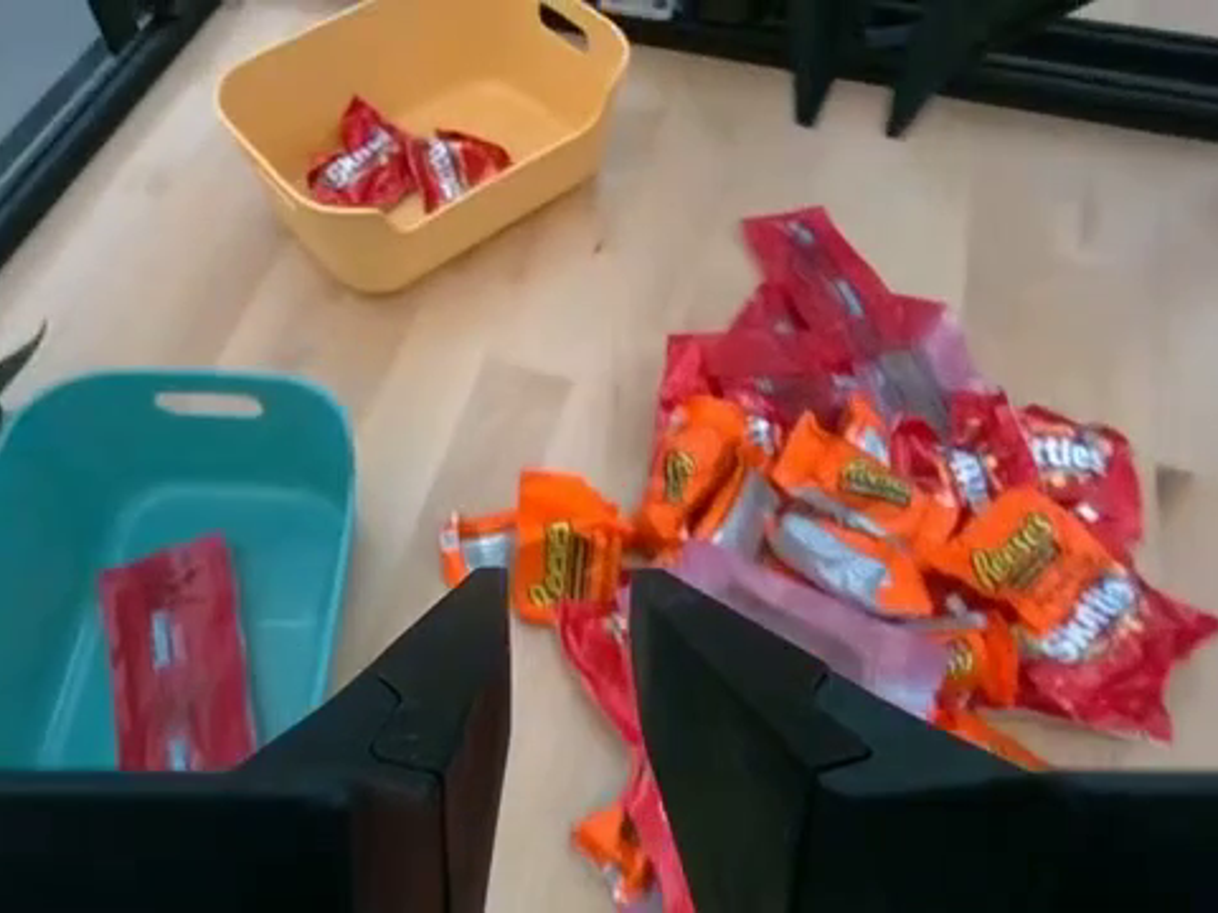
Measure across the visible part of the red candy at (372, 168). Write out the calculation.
True size ≈ 4.7 cm
Edge pixels: (340, 150), (410, 190)
Apparent size = √((410 − 340)² + (190 − 150)²) = 81 px
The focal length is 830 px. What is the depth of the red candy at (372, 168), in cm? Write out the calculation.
Distance from the camera = focal length × true size ÷ apparent size = 830 × 4.7 ÷ 81 = 48.2 cm
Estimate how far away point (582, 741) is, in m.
0.341
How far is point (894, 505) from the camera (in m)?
0.356
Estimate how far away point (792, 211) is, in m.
0.478
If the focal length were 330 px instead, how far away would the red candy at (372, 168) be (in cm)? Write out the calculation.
Distance from the camera = focal length × true size ÷ apparent size = 330 × 4.7 ÷ 81 = 19.1 cm
